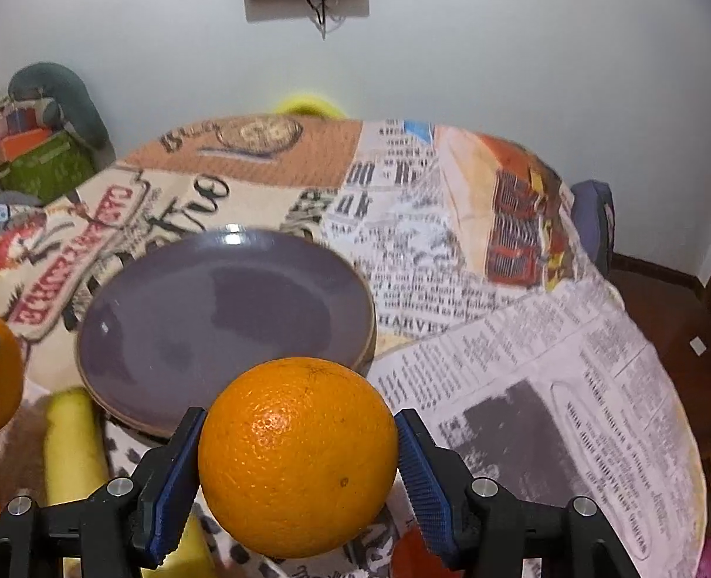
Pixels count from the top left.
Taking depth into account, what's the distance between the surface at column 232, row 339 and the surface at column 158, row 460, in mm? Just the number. 151
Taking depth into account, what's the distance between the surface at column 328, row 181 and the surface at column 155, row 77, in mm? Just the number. 1207
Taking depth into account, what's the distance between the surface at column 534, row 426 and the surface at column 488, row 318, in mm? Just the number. 84
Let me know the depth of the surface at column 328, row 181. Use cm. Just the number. 42.6
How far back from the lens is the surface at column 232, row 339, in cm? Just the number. 21.8
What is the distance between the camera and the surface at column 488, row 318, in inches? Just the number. 9.6
